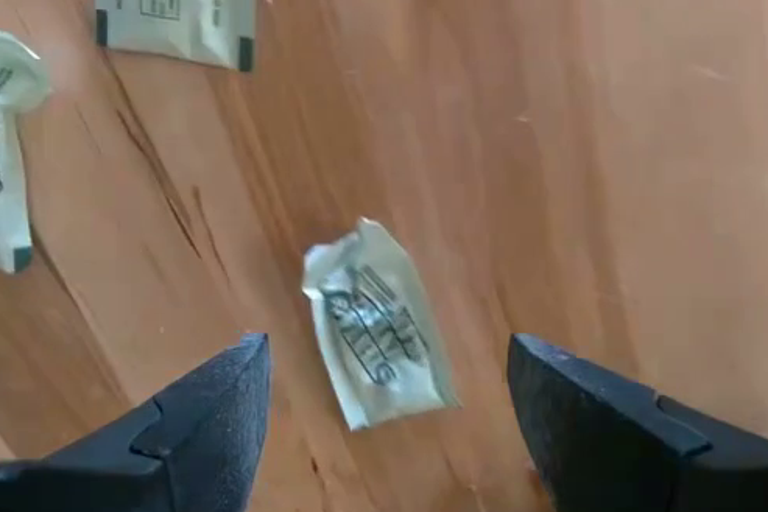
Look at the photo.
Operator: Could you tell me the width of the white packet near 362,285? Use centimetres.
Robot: Looks like 3.0 centimetres.
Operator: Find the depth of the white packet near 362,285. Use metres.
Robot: The camera is 0.132 metres from the white packet near 362,285.
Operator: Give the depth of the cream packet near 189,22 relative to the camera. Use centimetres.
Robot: It's about 10.9 centimetres away.
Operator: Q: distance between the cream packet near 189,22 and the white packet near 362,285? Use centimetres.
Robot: Just about 7.3 centimetres.
